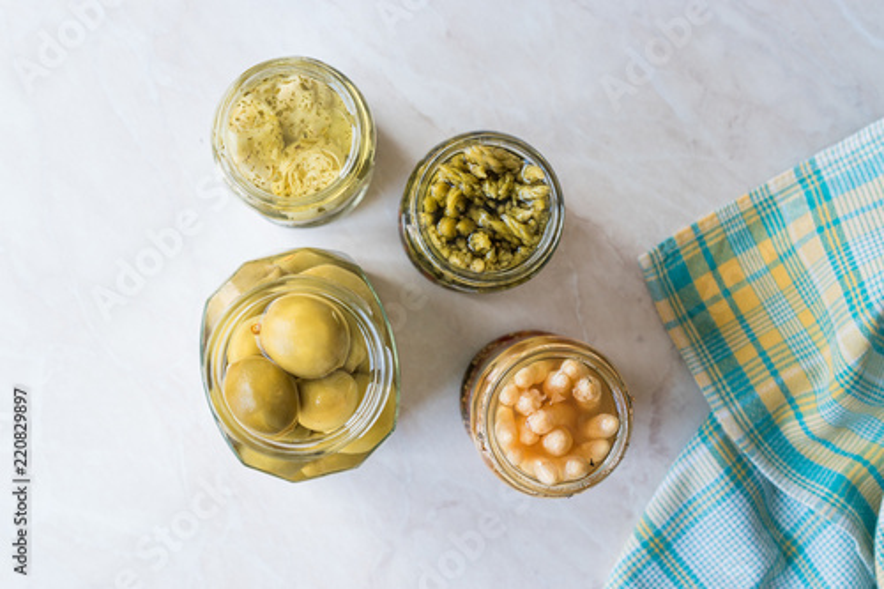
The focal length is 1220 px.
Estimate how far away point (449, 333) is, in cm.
58.1
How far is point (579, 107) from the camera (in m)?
0.59
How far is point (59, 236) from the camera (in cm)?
58.1
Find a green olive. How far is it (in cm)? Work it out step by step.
Location: (304, 336)
Edges: (264, 313), (345, 358)
Span in pixels = √((345 - 264)² + (358 - 313)²) = 93 px
Actual span ≈ 3.6 cm
Depth = focal length × actual span / span in pixels = 1220 × 3.6 / 93 = 47.2 cm
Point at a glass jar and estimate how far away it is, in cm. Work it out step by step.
Location: (368, 374)
Edges: (281, 253), (326, 473)
Span in pixels = √((326 - 281)² + (473 - 253)²) = 225 px
Actual span ≈ 9.1 cm
Depth = focal length × actual span / span in pixels = 1220 × 9.1 / 225 = 49.3 cm
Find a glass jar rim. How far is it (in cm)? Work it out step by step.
Location: (373, 356)
Edges: (205, 340), (395, 391)
Span in pixels = √((395 - 205)² + (391 - 340)²) = 197 px
Actual span ≈ 7.9 cm
Depth = focal length × actual span / span in pixels = 1220 × 7.9 / 197 = 48.9 cm
